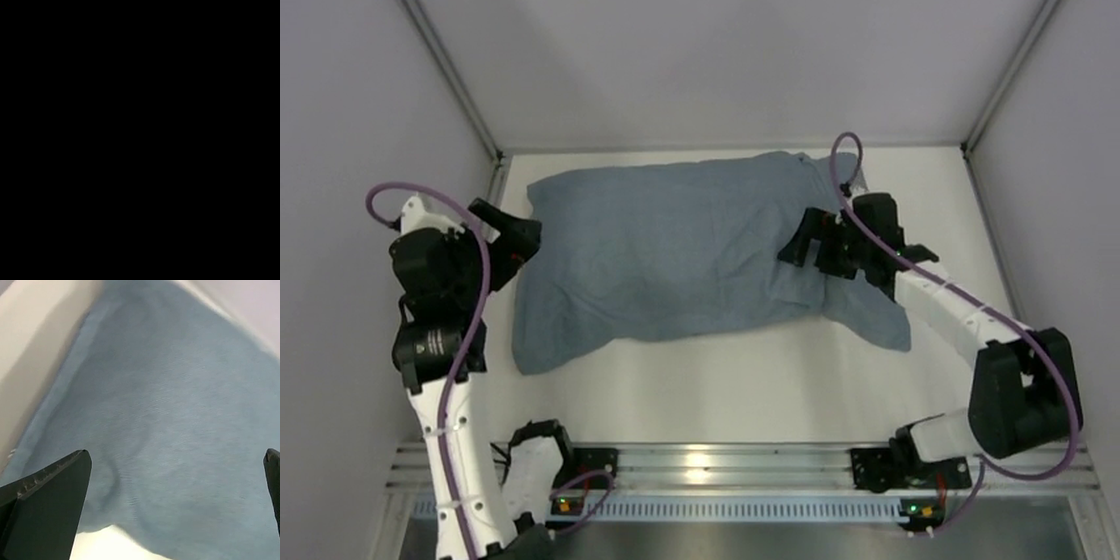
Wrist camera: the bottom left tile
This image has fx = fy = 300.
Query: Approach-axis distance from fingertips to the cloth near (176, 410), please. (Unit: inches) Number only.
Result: 5.9
